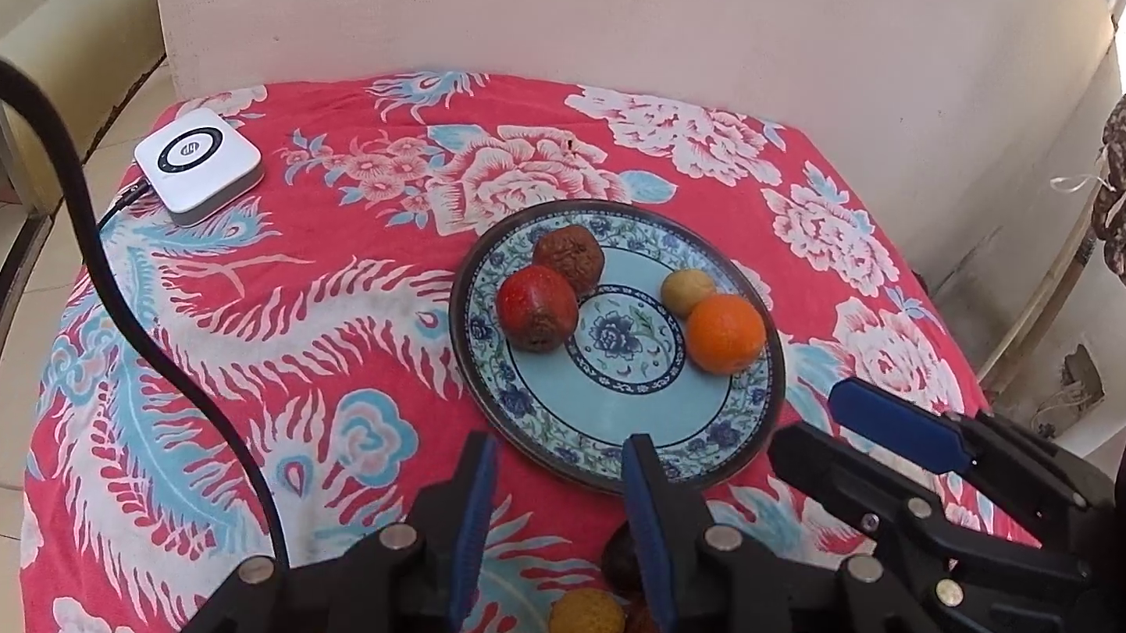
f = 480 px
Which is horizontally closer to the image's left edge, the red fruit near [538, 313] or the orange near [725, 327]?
the red fruit
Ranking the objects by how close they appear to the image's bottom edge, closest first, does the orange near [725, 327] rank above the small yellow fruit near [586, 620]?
no
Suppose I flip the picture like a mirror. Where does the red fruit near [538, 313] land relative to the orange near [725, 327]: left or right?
right
